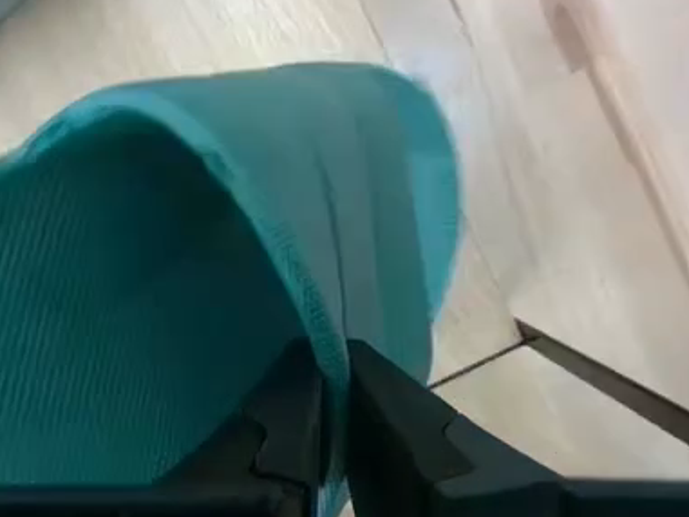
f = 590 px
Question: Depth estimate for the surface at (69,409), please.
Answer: 11.6 cm

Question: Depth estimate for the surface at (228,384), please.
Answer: 13.4 cm

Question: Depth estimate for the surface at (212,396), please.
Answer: 13.3 cm

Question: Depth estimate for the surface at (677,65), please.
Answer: 27.4 cm

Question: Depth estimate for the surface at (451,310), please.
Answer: 27.4 cm

